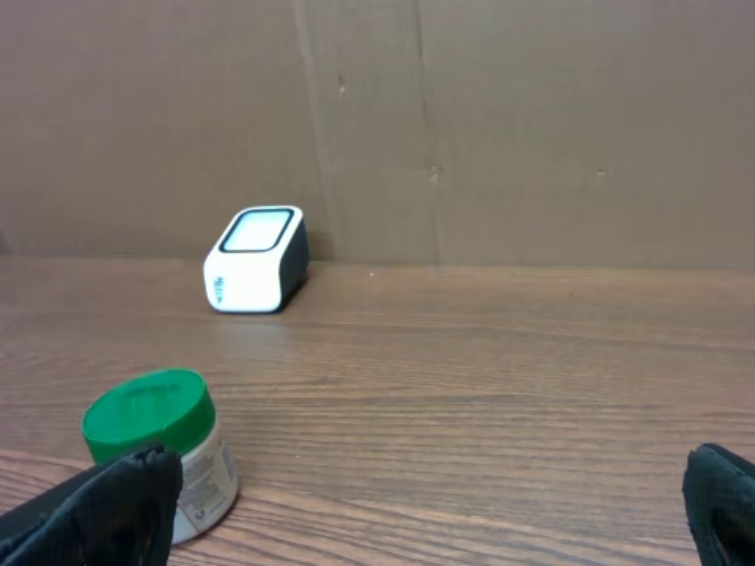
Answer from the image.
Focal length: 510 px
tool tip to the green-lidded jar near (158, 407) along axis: 6 in
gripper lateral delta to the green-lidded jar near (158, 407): left: 6 in
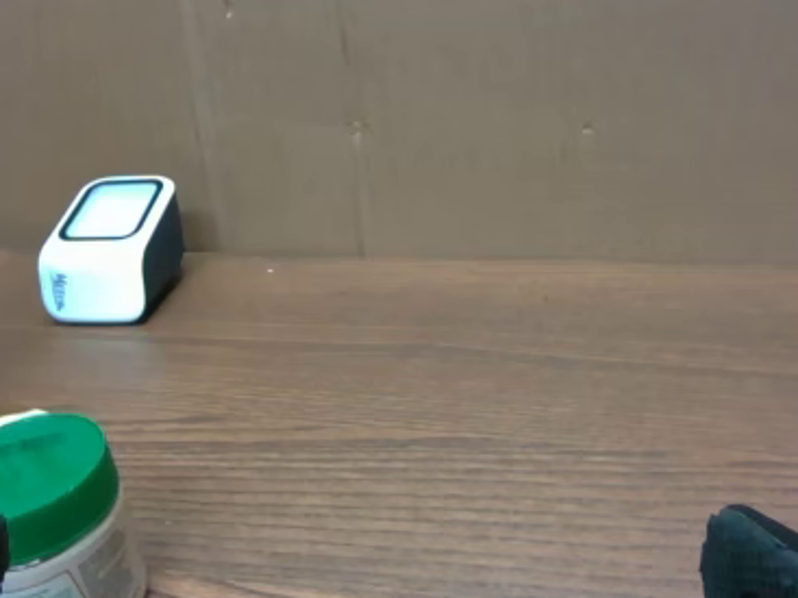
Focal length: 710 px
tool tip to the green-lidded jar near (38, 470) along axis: 6 in
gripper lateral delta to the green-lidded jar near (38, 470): left: 5 in
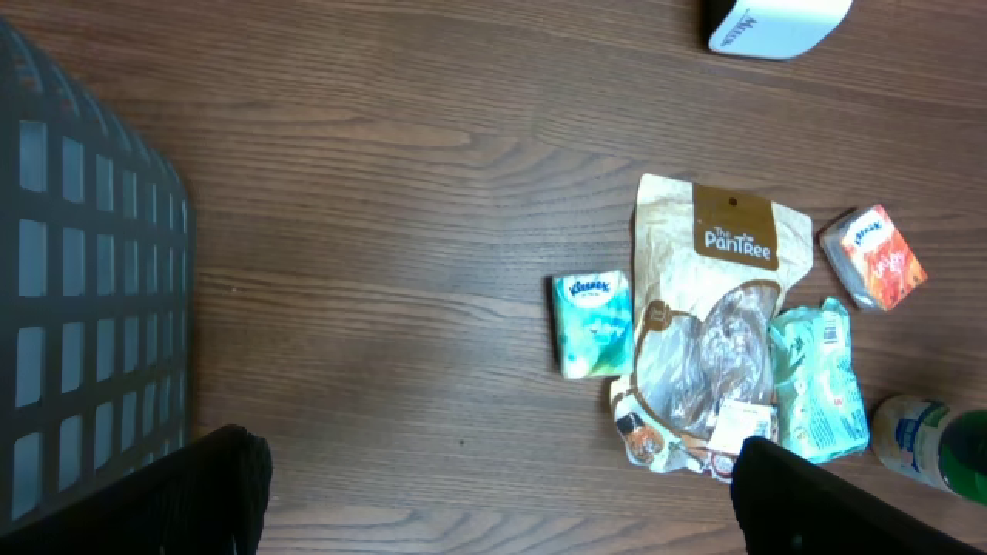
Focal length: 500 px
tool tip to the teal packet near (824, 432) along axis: 9 in
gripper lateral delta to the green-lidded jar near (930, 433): right: 13 in
